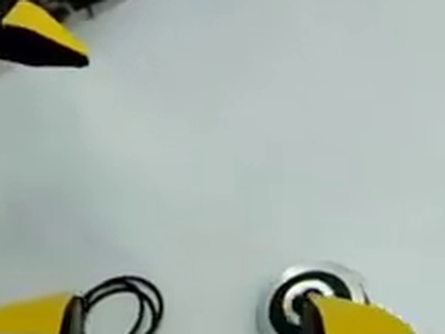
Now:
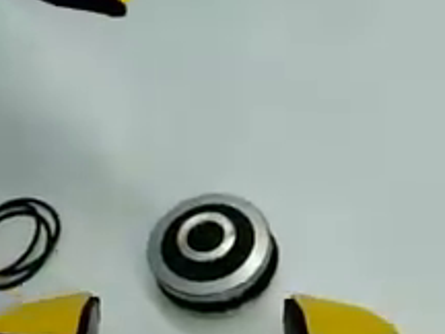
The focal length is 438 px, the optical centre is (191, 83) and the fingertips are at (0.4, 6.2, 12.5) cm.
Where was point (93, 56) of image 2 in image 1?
[143, 114]
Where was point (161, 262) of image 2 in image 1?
[269, 326]
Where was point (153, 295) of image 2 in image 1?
out of view
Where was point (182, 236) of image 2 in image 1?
[287, 301]
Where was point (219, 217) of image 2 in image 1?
[316, 282]
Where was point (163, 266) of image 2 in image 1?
[271, 330]
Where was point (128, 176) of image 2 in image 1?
[190, 234]
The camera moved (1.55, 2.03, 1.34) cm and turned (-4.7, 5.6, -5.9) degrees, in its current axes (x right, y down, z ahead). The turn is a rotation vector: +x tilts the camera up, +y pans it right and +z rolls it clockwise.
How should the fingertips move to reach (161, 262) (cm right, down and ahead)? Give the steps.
Match in image 1: (269, 326)
Lens distortion: too large to triangulate
Depth ≈ 13.6 cm
Right of the camera ≈ -1.0 cm
Down from the camera ≈ 5.9 cm
From the fingertips = (right, down, depth) - fingertips = (-1.0, 5.9, 13.6) - (0.4, 6.2, 12.5) = (-1.4, -0.3, 1.1) cm
Would closing now pinch that exact spot? maybe
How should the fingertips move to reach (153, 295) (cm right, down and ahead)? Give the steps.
Match in image 1: out of view, so can't triangulate
Depth ≈ 14.5 cm
Right of the camera ≈ -1.4 cm
Down from the camera ≈ 7.7 cm
From the fingertips = (right, down, depth) - fingertips = (-1.4, 7.7, 14.5) - (0.4, 6.2, 12.5) = (-1.8, 1.5, 2.0) cm
Would closing now pinch that exact spot? no
